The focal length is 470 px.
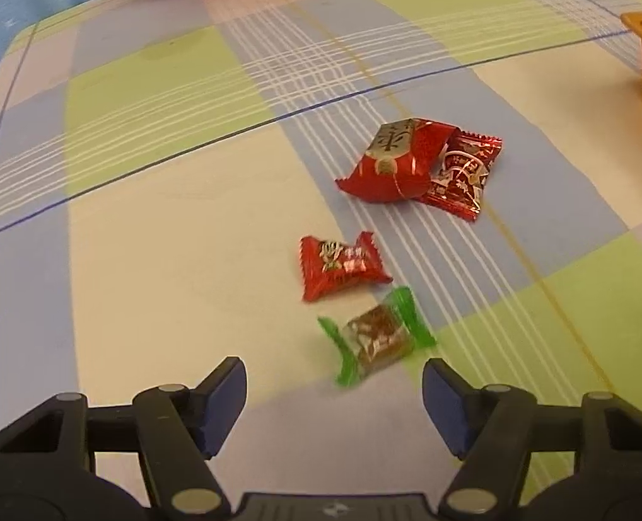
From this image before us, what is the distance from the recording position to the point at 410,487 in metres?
0.161

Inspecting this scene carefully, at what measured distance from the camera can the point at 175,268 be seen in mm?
235

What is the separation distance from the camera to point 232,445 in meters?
0.179

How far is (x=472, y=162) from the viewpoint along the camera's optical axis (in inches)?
9.39

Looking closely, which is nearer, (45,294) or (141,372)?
(141,372)

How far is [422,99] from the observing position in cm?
29.6

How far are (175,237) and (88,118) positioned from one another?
0.165 m

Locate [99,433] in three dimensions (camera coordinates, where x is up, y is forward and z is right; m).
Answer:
(-0.034, 0.082, -0.044)

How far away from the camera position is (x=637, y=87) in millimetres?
294

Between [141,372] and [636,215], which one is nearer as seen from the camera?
[141,372]

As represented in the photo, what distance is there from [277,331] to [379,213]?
3.22 inches

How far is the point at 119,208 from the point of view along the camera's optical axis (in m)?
0.265

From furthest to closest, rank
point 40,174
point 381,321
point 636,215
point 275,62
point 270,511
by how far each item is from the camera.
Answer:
1. point 275,62
2. point 40,174
3. point 636,215
4. point 381,321
5. point 270,511

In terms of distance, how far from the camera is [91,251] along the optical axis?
0.811 ft

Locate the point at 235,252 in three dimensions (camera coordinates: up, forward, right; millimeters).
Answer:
(4, 237, -43)

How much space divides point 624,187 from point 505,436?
0.229 metres

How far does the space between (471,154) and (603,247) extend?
88 mm
